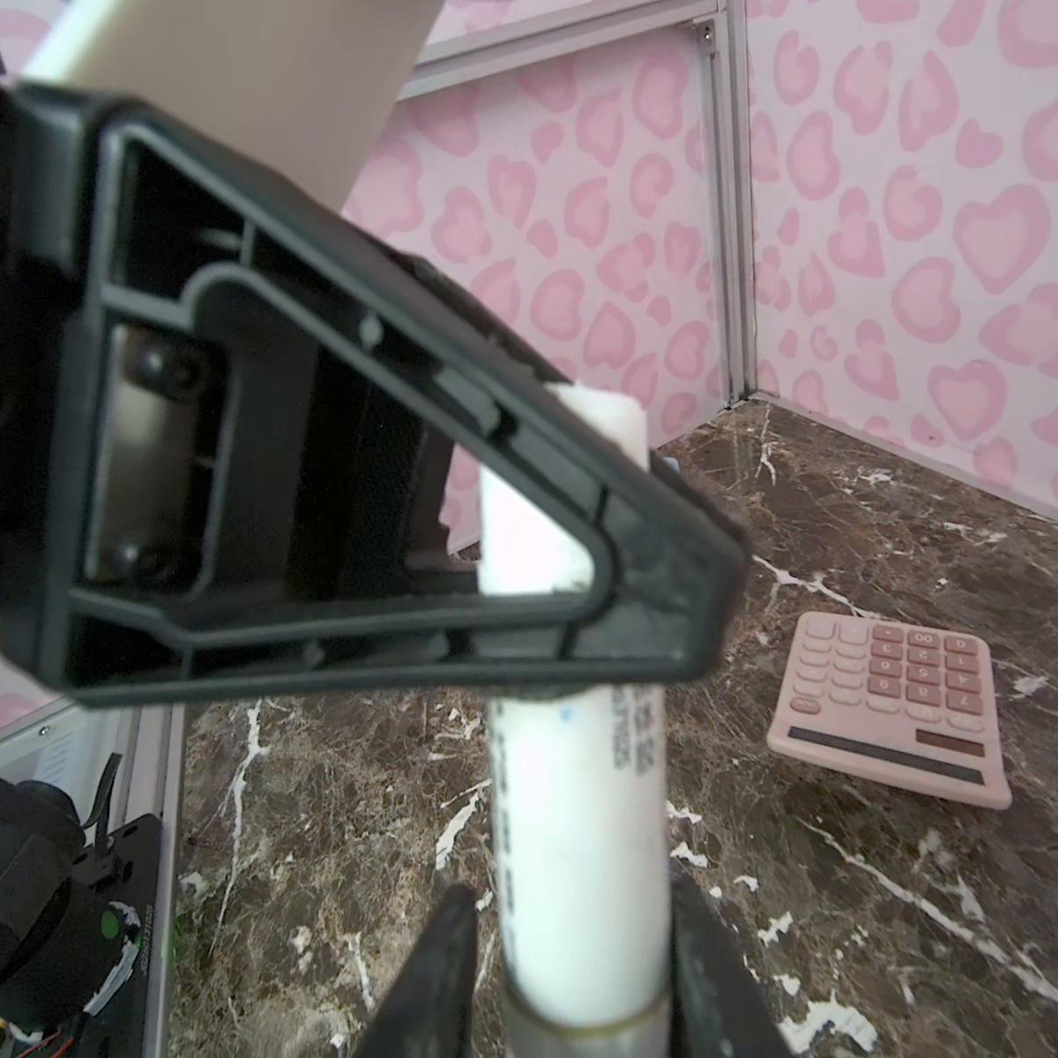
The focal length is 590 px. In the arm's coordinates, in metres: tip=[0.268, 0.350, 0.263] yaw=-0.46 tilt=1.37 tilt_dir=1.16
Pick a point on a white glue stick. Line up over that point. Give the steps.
White glue stick: at (573, 751)
Where the gripper would land: (559, 870)
Offset right in the image ≈ 0.009 m
Offset up in the image ≈ -0.001 m
Image right, in the arm's axes = (cos(yaw), sin(yaw)) = (cos(-0.46), sin(-0.46)) = (0.896, -0.444)
Image up, in the arm's axes = (-sin(yaw), cos(yaw)) = (0.444, 0.896)
Move = offset right * image right + offset up * image up = 0.009 * (0.896, -0.444) + (-0.001) * (0.444, 0.896) = (0.008, -0.005) m
Target = tip + move = (0.268, 0.350) + (0.008, -0.005) = (0.276, 0.345) m
Distance to move = sqrt(0.008^2 + (-0.005)^2) = 0.009 m
Lined up before moving (within 0.02 m)? 0.009 < 0.02, so yes
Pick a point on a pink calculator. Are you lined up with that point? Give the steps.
Pink calculator: at (884, 707)
Where the gripper would land: (559, 870)
Offset right in the image ≈ 0.146 m
Offset up in the image ≈ 0.177 m
Image right, in the arm's axes = (cos(yaw), sin(yaw)) = (cos(-0.46), sin(-0.46)) = (0.896, -0.444)
Image up, in the arm's axes = (-sin(yaw), cos(yaw)) = (0.444, 0.896)
Move = offset right * image right + offset up * image up = 0.146 * (0.896, -0.444) + 0.177 * (0.444, 0.896) = (0.209, 0.094) m
Target = tip + move = (0.268, 0.350) + (0.209, 0.094) = (0.477, 0.444) m
Distance to move = sqrt(0.209^2 + 0.094^2) = 0.229 m
Lined up (within 0.02 m)? 0.229 >= 0.02, so no
